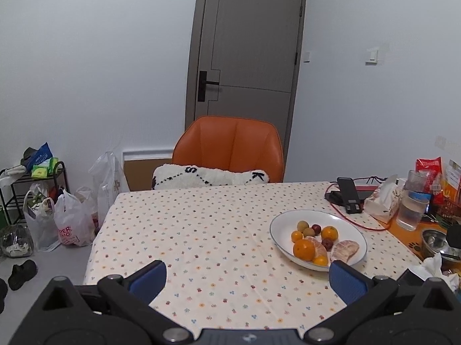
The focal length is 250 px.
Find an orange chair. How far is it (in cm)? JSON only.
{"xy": [230, 151], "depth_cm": 107.6}
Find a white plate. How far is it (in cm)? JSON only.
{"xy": [281, 223], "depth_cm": 53.7}
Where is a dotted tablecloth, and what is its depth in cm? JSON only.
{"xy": [201, 228], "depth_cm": 54.2}
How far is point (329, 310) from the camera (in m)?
0.36
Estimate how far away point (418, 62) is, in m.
0.81
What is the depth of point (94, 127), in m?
1.53
